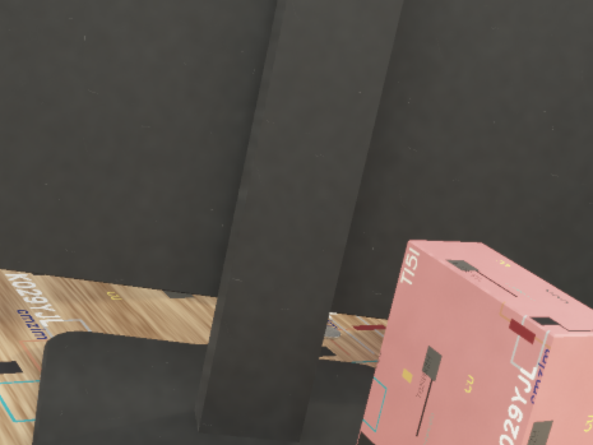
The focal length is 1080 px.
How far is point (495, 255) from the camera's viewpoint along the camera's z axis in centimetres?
44.9

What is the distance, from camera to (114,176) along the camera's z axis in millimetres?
547

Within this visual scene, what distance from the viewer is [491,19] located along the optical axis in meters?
0.55

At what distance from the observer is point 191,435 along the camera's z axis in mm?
566

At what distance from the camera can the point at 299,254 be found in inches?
21.56

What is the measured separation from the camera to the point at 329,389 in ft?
2.15

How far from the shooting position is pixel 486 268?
429 mm
